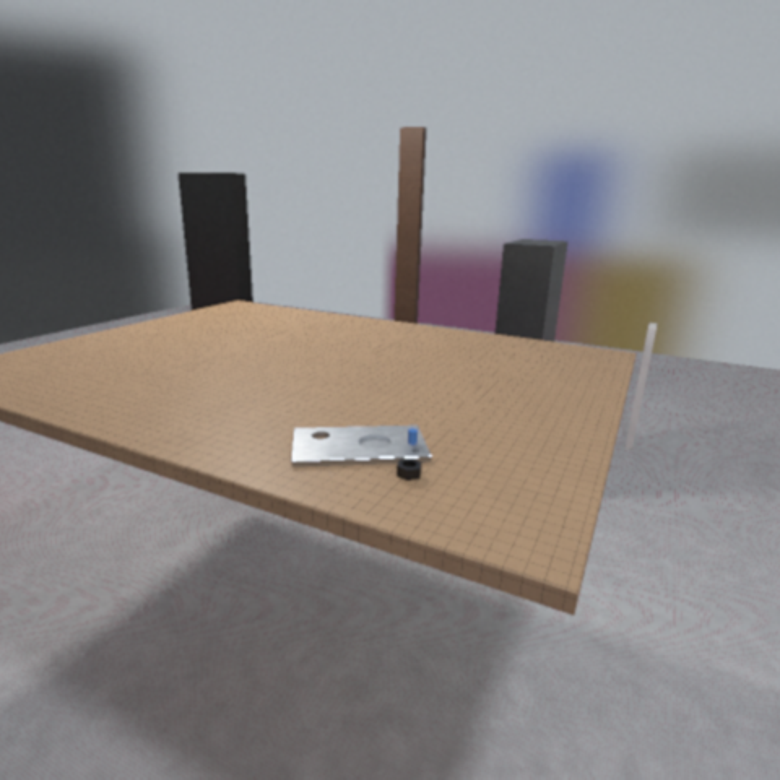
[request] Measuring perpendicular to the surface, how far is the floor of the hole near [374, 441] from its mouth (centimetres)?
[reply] 0.6cm.
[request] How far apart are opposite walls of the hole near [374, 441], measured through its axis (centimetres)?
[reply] 5.0cm.
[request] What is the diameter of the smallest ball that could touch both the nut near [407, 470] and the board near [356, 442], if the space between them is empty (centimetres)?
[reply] 1.6cm.
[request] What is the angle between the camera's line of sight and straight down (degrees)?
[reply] 70 deg.
